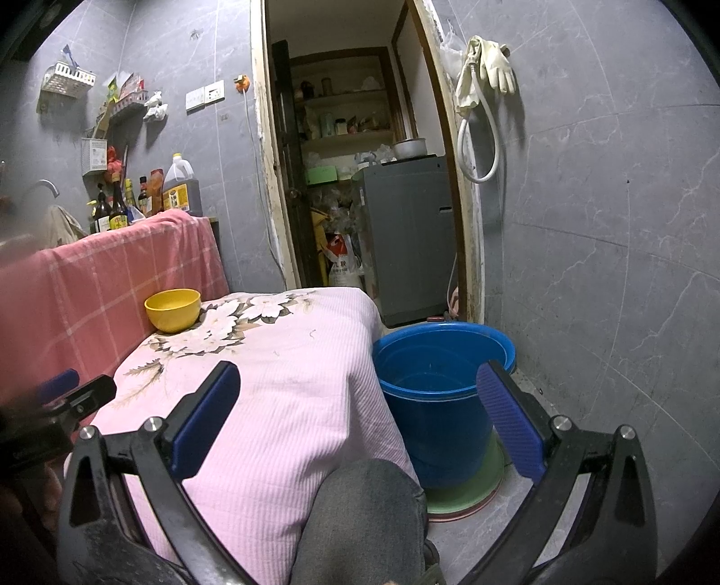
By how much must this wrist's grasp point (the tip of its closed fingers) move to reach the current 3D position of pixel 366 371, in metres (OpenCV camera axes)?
(0.014, 0.074, 0.214)

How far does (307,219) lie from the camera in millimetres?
1758

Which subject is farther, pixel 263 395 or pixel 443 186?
pixel 443 186

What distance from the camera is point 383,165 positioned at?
1.229m

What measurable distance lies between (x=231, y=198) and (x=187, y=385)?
76.5 centimetres

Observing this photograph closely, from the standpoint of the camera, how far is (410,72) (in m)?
1.520

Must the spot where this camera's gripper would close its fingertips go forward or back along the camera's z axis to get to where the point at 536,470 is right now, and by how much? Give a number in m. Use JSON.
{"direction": "back", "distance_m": 0.077}

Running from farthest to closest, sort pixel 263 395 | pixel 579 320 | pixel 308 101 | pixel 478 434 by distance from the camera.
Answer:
1. pixel 308 101
2. pixel 579 320
3. pixel 478 434
4. pixel 263 395

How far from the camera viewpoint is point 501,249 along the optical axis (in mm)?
976

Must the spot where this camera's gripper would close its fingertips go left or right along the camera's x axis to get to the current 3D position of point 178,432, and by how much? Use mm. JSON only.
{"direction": "left", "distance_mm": 51}

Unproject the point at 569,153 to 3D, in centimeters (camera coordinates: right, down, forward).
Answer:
(55.5, -34.4, 49.2)

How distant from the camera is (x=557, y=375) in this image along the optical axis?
67.9cm

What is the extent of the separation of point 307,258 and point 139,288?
4.384ft

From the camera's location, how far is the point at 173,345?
42.9 centimetres

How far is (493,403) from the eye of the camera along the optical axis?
8.9cm

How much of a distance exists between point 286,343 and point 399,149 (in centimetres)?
133.9

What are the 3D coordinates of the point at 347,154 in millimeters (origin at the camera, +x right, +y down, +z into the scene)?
(-65, -1086, 2107)

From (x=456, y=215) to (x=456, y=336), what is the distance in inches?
26.16

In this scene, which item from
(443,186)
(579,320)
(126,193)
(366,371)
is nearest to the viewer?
(366,371)

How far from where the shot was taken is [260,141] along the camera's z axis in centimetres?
84.6

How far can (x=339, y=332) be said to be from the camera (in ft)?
1.321

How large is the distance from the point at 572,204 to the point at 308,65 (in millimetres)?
2307

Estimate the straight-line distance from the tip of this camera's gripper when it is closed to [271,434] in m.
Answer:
0.181

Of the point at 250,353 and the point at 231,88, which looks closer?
the point at 250,353

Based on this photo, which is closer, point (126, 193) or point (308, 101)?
point (126, 193)

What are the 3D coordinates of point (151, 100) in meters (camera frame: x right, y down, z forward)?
(-0.825, -0.755, 0.693)

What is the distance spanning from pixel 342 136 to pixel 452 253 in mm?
1347
